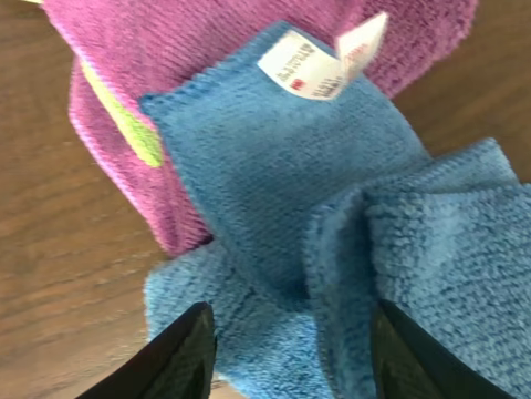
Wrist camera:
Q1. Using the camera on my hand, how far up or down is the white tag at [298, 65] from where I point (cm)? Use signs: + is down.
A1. -6

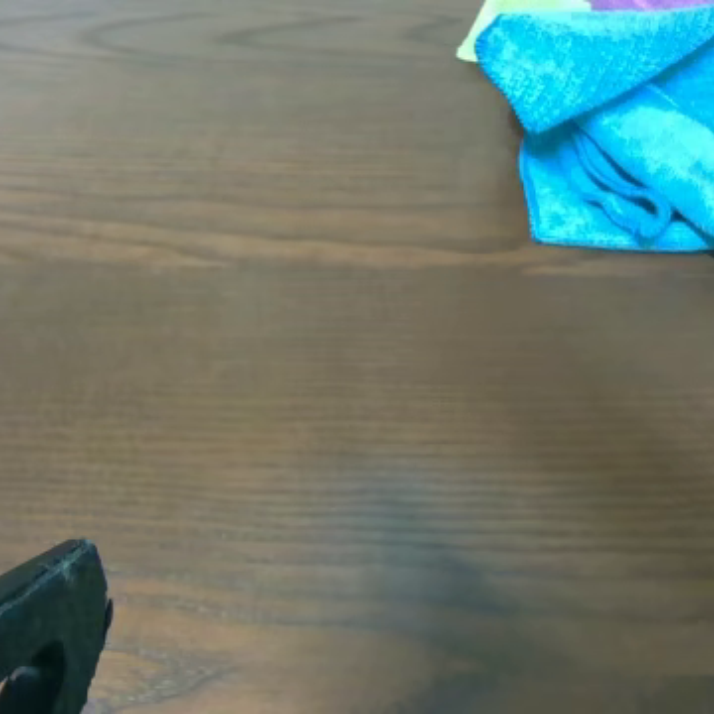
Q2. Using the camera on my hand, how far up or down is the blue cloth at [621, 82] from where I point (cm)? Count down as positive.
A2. -6

